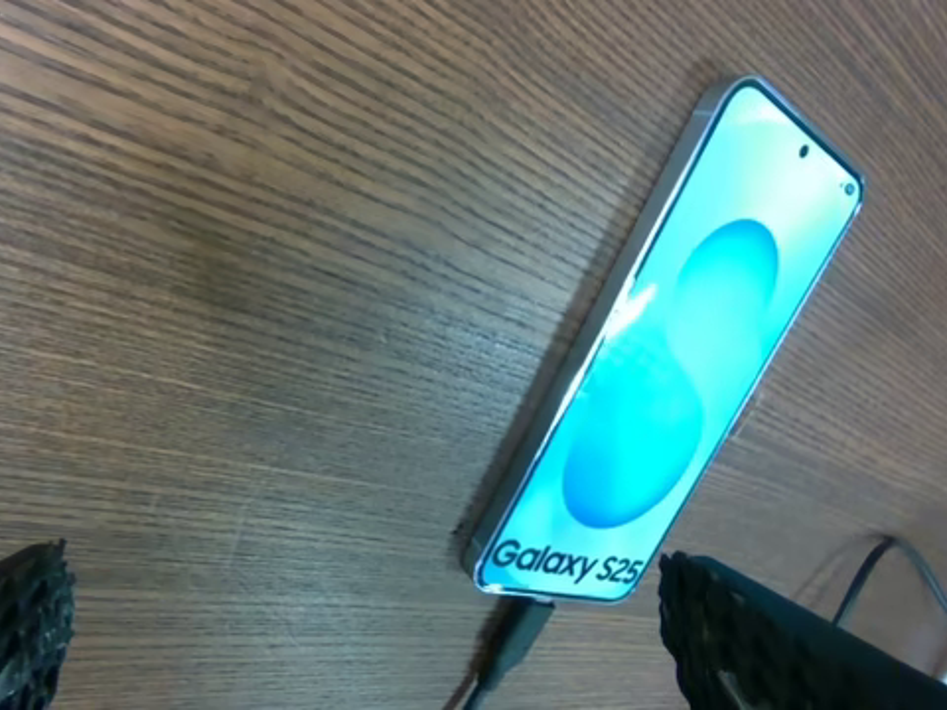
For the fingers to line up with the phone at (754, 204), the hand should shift 9.6cm right.
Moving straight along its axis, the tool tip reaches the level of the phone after 9.3cm.
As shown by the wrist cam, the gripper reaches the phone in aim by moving up.
